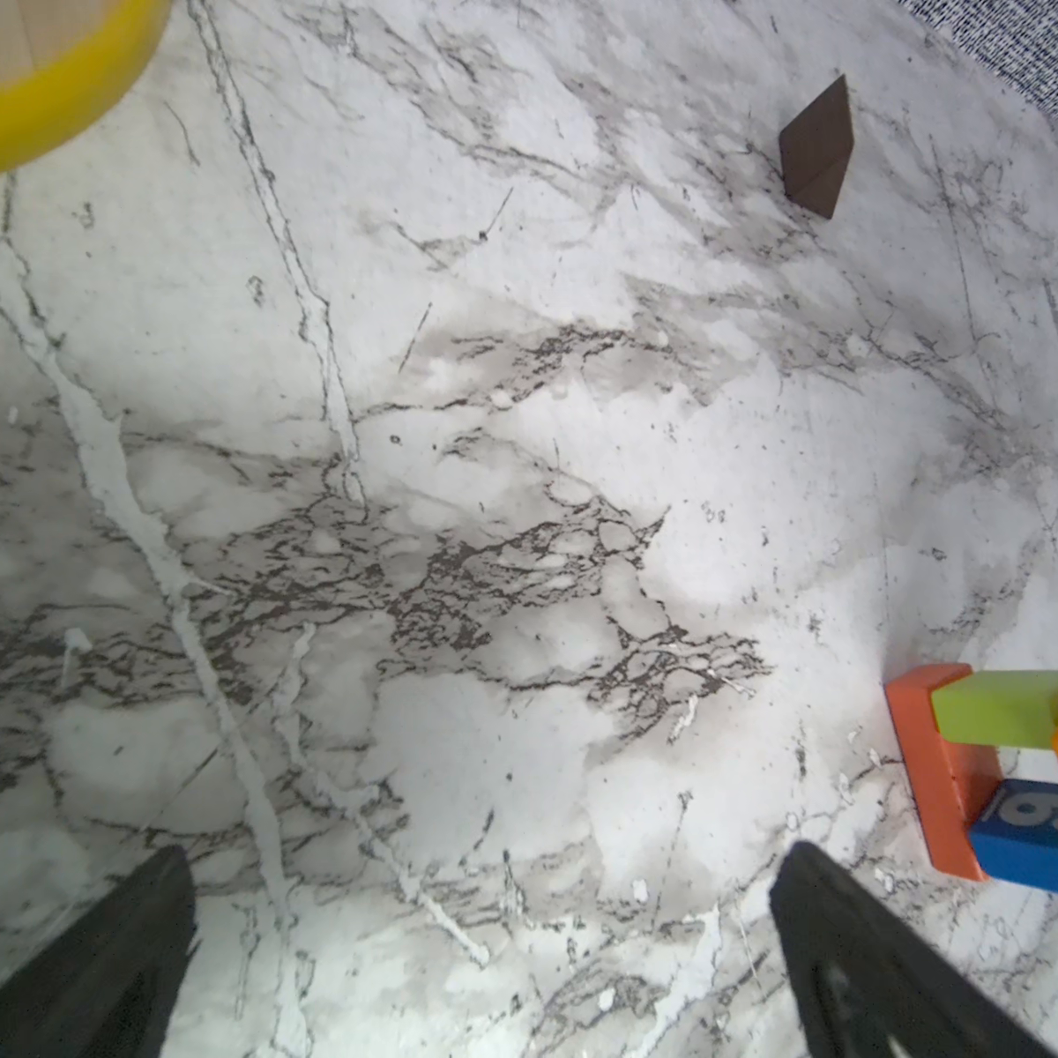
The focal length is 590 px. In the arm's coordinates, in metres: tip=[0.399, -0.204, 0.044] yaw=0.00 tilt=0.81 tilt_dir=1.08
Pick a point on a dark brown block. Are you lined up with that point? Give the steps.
Dark brown block: at (817, 141)
Where the gripper would land if lowered vertically: (396, 835)
Error right in the picture ≈ 0.154 m
Error up in the picture ≈ 0.217 m
Picture right, in the arm's axes = (cos(yaw), sin(yaw)) = (cos(0.00), sin(0.00)) = (1.000, 0.000)
Picture up, in the arm's axes = (-sin(yaw), cos(yaw)) = (0.000, 1.000)
Move = error right × picture right + error up × picture up = 0.154 × (1.000, 0.000) + 0.217 × (0.000, 1.000) = (0.154, 0.217) m
Target = tip + move = (0.399, -0.204) + (0.154, 0.217) = (0.553, 0.013) m
Distance to move = √(0.154² + 0.217²) = 0.266 m
Lined up (within 0.02 m)? 0.266 ≥ 0.02, so no
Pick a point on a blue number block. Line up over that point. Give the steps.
Blue number block: at (1029, 839)
Where the gripper would land if lowered vertically: (396, 835)
Error right in the picture ≈ 0.185 m
Error up in the picture ≈ -0.014 m
Picture right, in the arm's axes = (cos(yaw), sin(yaw)) = (cos(0.00), sin(0.00)) = (1.000, 0.000)
Picture up, in the arm's axes = (-sin(yaw), cos(yaw)) = (0.000, 1.000)
Move = error right × picture right + error up × picture up = 0.185 × (1.000, 0.000) + (-0.014) × (0.000, 1.000) = (0.185, -0.014) m
Target = tip + move = (0.399, -0.204) + (0.185, -0.014) = (0.584, -0.218) m
Distance to move = √(0.185² + (-0.014)²) = 0.186 m
Lined up already (within 0.02 m)? 0.186 ≥ 0.02, so no
